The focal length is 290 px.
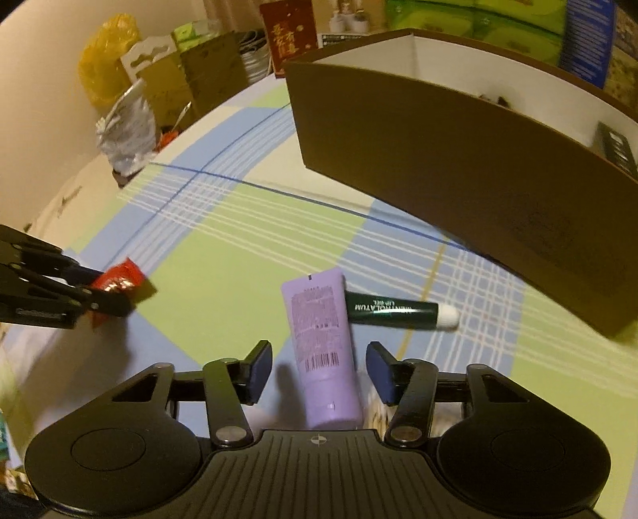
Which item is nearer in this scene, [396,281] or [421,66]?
[396,281]

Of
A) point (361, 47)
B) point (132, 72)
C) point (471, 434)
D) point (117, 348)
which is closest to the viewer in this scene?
point (471, 434)

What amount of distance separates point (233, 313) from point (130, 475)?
0.171m

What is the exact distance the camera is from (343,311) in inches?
6.98

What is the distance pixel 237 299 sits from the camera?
0.701 ft

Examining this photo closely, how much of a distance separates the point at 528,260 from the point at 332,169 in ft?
0.603

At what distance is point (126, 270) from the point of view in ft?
0.709

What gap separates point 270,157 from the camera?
0.313 meters

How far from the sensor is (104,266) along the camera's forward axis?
25.6 centimetres

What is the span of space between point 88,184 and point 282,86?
1101 millimetres

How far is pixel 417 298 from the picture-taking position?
19.4cm

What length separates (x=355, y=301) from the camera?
0.188m

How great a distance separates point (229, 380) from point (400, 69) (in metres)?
0.400

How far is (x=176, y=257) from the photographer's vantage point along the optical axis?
248mm

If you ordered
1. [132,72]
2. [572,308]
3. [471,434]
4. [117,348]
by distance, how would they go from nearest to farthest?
[471,434]
[572,308]
[117,348]
[132,72]

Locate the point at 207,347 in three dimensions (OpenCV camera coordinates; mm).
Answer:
(-77, 48, 195)

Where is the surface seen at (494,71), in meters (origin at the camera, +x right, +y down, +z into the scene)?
(0.220, -0.256, 0.253)

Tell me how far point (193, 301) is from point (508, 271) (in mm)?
243

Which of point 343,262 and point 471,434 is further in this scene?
point 343,262

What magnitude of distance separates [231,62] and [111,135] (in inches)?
22.81

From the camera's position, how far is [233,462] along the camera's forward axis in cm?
4.8

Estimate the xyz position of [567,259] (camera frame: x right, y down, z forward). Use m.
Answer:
(0.163, -0.013, 0.143)
